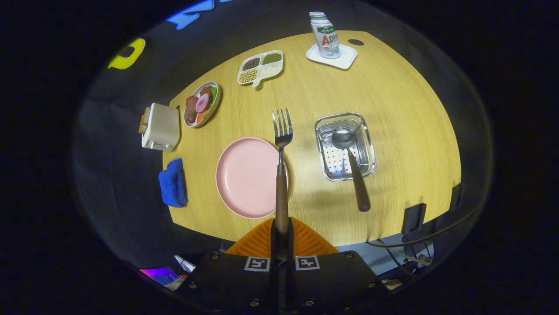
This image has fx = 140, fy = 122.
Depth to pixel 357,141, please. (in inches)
10 inches.

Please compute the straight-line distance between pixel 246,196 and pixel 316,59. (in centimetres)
46 centimetres.

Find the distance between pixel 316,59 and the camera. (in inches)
11 inches.

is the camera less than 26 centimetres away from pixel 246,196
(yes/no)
No.

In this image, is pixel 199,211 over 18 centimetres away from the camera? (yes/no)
Yes.

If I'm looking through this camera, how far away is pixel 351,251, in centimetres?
7 centimetres.

